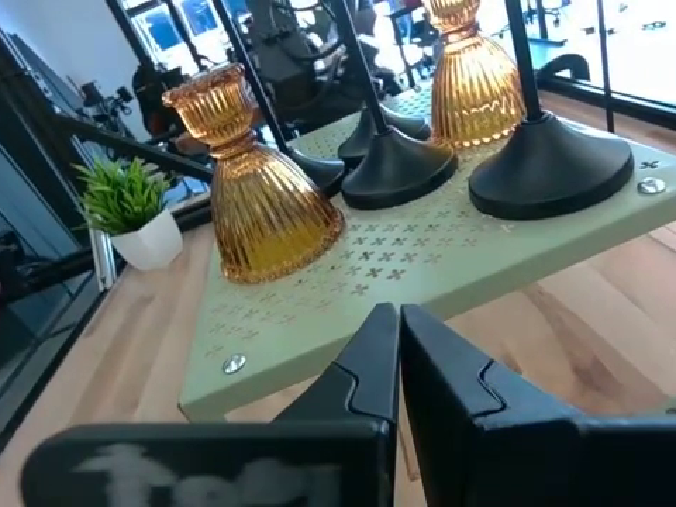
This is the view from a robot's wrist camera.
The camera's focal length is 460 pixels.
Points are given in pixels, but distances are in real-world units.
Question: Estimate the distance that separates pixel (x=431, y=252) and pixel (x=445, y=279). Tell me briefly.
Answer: Close to 2.1 cm.

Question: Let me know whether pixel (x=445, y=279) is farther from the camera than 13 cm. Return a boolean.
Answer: True

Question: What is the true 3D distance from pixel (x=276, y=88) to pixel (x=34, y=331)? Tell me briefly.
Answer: Looks like 324.1 cm.

